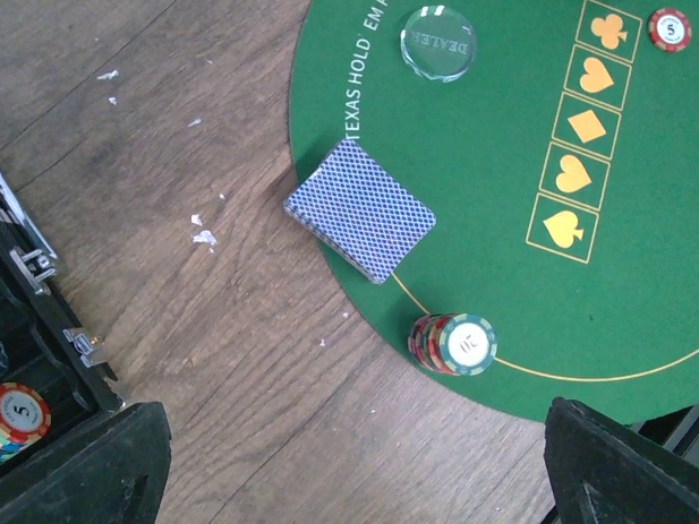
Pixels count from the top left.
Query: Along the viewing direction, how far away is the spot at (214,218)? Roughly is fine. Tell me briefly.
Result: That's 13 in.
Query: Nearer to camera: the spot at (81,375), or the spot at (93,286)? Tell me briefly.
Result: It looks like the spot at (81,375) is nearer.
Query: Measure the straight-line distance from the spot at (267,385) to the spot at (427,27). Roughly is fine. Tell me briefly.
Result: They're about 12 in apart.
